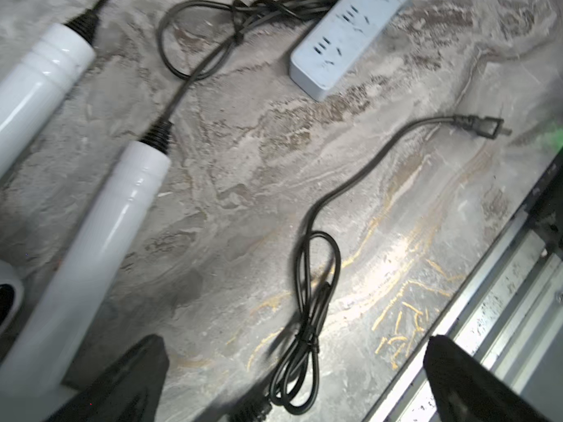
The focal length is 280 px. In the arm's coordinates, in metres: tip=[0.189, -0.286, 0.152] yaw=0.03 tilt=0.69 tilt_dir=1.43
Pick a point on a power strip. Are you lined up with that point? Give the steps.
Power strip: at (336, 42)
Going straight down, the gripper lands at: (275, 296)
Gap right in the picture ≈ 0.051 m
Gap up in the picture ≈ 0.206 m
Picture right, in the arm's axes = (cos(yaw), sin(yaw)) = (cos(0.03), sin(0.03)) = (1.000, 0.030)
Picture up, in the arm's axes = (-sin(yaw), cos(yaw)) = (-0.030, 1.000)
Move = gap right × picture right + gap up × picture up = 0.051 × (1.000, 0.030) + 0.206 × (-0.030, 1.000) = (0.045, 0.208) m
Goal = tip + move = (0.189, -0.286) + (0.045, 0.208) = (0.234, -0.078) m
Distance to move = √(0.045² + 0.208²) = 0.213 m
Lined up (within 0.02 m)? 0.213 ≥ 0.02, so no
